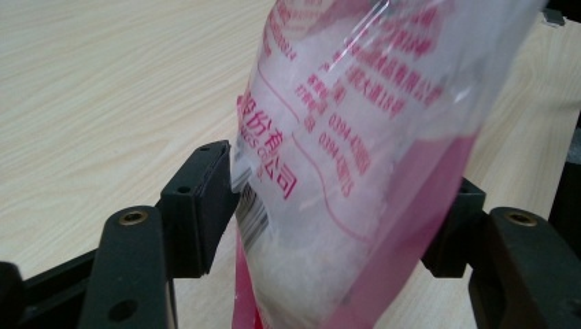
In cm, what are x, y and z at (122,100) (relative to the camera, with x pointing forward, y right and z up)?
(25.0, -14.2, 5.4)

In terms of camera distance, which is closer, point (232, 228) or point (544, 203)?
point (232, 228)

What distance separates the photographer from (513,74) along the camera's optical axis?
0.310m

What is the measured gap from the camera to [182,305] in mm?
152

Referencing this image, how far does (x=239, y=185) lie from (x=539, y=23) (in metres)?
0.492

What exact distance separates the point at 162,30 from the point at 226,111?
16.1cm

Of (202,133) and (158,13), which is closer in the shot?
(202,133)

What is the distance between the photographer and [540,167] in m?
0.226

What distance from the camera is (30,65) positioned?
0.907 ft

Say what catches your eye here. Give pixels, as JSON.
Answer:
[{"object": "bag", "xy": [350, 165]}]

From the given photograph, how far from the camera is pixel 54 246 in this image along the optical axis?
0.167 metres

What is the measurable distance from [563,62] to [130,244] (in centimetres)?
45.3

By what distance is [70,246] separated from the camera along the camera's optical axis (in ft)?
0.550

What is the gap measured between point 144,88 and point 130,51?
0.069 m

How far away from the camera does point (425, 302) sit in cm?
15.9

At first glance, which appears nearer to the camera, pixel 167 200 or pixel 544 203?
pixel 167 200

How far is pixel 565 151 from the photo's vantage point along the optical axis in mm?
239

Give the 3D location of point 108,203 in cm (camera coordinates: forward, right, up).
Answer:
(18.6, -11.4, -2.4)
